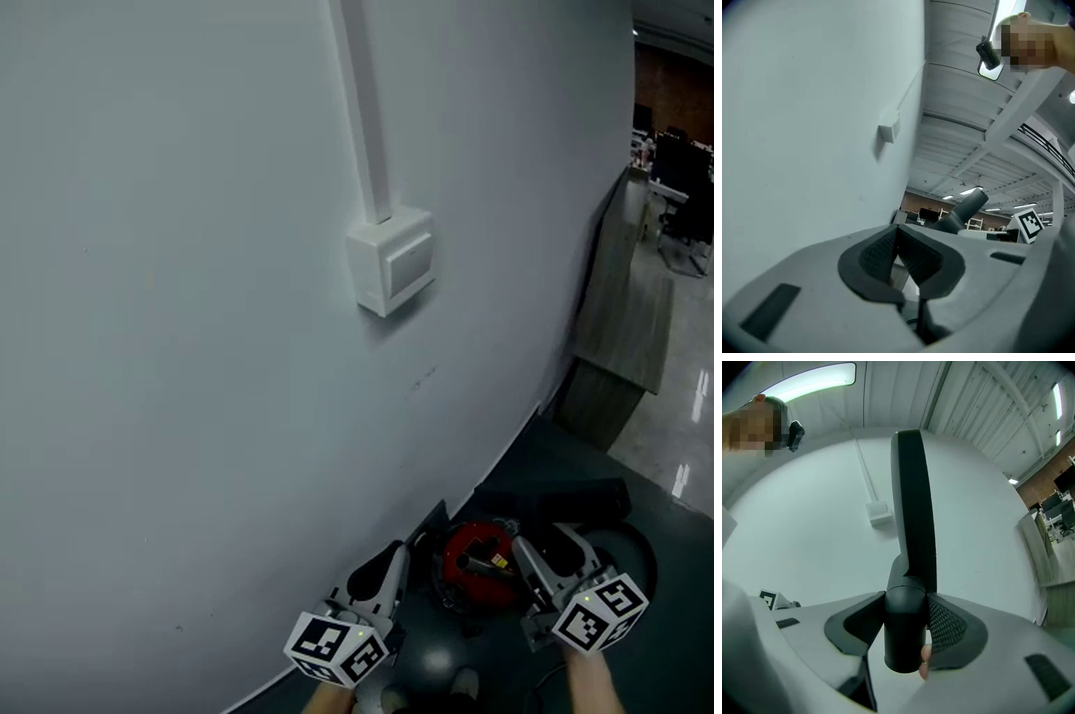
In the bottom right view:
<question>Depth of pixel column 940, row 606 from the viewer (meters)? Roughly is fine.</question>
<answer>The camera is 0.07 m from pixel column 940, row 606.</answer>
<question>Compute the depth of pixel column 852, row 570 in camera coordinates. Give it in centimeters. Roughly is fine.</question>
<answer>Roughly 34 cm from the viewpoint.</answer>
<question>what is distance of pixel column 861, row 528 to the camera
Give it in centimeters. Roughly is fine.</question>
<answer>Pixel column 861, row 528 sits about 40 cm away.</answer>
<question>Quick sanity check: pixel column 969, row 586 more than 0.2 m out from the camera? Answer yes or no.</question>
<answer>yes</answer>
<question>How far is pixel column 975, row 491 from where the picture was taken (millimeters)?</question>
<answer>605 mm.</answer>
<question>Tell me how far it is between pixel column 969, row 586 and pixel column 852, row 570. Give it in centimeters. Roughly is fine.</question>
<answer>Roughly 48 cm in a straight line.</answer>
